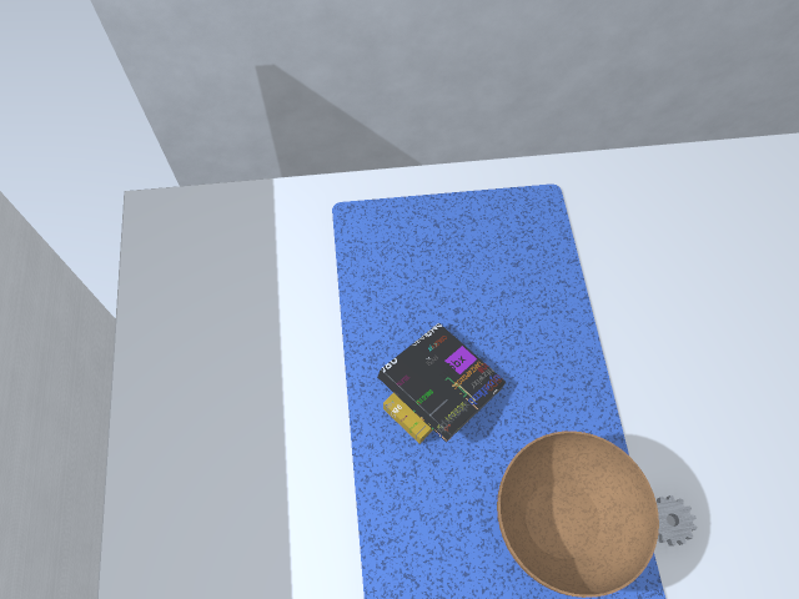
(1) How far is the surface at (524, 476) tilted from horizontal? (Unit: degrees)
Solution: 49 deg
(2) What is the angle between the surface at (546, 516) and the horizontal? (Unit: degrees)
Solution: 0 deg
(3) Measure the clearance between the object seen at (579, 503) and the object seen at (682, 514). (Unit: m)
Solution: 0.032 metres
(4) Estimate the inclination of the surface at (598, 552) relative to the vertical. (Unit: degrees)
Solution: 50 deg
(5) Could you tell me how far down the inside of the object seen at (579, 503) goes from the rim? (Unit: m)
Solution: 0.063 metres
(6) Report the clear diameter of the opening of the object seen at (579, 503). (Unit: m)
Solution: 0.146 metres
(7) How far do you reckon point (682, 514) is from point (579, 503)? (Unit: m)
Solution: 0.103 metres
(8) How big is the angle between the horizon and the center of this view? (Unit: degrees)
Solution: 65 deg
